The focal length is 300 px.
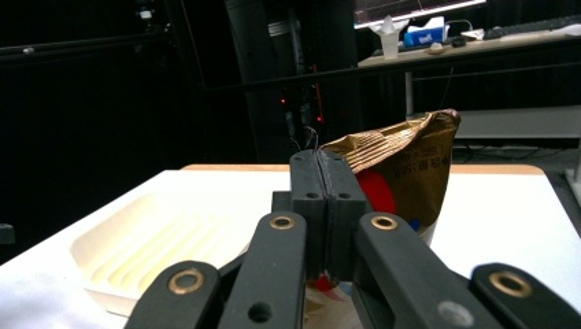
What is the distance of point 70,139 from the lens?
1165mm

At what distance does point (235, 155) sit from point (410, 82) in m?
1.06

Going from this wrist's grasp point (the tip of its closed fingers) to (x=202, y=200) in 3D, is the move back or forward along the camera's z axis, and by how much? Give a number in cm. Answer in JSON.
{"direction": "forward", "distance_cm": 28.6}

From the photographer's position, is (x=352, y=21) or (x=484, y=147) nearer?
(x=352, y=21)

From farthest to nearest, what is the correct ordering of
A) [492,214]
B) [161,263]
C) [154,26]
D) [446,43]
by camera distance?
[154,26]
[446,43]
[492,214]
[161,263]

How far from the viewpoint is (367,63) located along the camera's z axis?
120.9cm

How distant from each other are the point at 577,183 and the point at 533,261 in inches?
57.37

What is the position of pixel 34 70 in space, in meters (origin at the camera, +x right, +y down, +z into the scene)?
(-0.915, -0.336, 1.061)

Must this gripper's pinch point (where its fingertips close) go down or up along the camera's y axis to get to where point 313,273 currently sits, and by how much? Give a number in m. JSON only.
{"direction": "down", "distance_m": 0.025}

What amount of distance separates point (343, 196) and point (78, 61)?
1456 millimetres

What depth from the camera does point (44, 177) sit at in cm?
109.3

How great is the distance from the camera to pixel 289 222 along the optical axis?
7.3 centimetres

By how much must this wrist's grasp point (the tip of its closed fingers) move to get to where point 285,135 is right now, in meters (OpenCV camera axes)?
(-0.035, -0.187, 1.733)

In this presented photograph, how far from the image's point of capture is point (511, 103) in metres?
1.53

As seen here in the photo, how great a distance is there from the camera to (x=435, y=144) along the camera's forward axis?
5.48 inches

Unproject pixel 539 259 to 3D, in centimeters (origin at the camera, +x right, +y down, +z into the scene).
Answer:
(25.0, 9.6, 29.6)

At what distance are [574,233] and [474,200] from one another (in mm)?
105

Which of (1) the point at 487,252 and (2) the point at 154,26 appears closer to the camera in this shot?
(1) the point at 487,252

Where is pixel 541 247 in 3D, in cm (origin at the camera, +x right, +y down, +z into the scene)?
(26.4, 8.7, 31.0)

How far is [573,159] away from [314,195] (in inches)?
82.59

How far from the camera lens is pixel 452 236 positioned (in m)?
0.35

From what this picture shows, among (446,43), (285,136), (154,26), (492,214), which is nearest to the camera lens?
(492,214)

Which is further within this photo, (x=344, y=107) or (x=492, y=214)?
(x=344, y=107)

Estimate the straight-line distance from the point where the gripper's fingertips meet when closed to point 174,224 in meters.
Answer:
0.33

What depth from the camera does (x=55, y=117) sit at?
1.12 meters

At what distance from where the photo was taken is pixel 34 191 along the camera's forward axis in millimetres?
1069

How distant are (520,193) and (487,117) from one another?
139.8 cm
